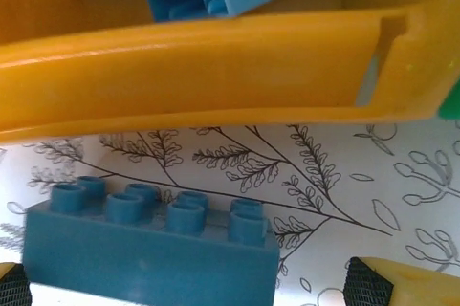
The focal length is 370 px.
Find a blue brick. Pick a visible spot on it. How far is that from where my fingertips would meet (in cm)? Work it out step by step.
Where the fingertips would meet: at (187, 277), depth: about 9.3 cm
Blue brick: at (151, 261), depth: about 8.9 cm
Forward = object depth - fingertip depth = 8.9 - 9.3 = -0.4 cm
Right of the fingertips: about -0.9 cm
Down from the fingertips: about -0.5 cm
Straight-line distance = sqrt(forward^2 + right^2 + down^2) = sqrt((-0.4)^2 + (-0.9)^2 + (-0.5)^2) = 1.1 cm
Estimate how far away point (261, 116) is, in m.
0.083
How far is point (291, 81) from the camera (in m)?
0.077
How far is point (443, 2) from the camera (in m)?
0.060
